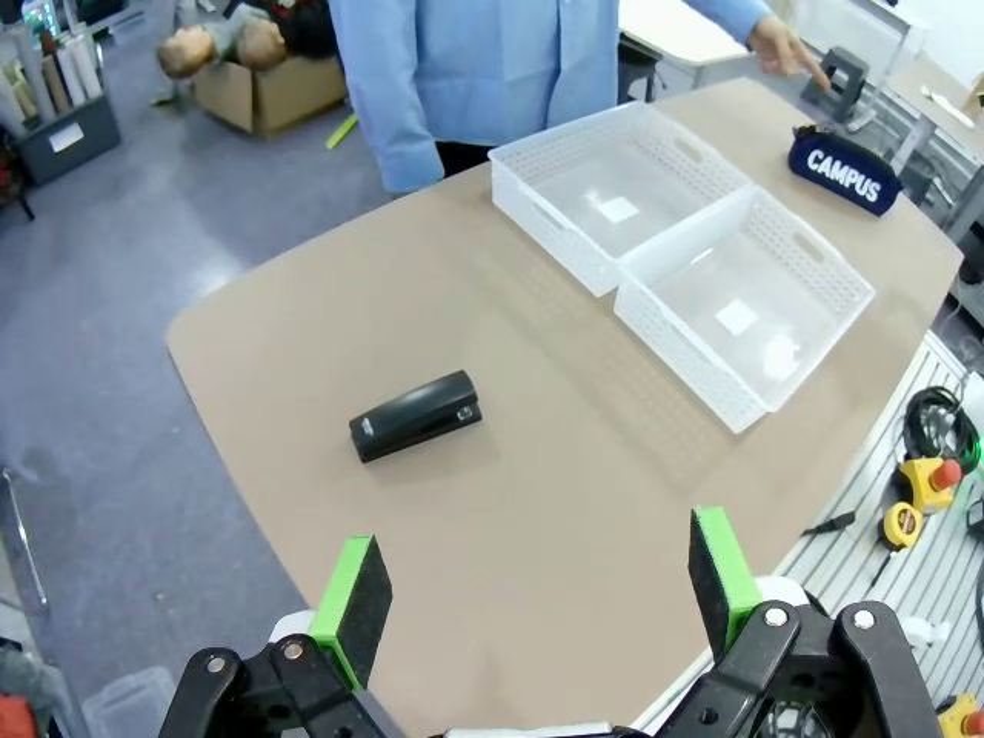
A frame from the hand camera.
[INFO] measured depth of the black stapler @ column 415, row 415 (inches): 19
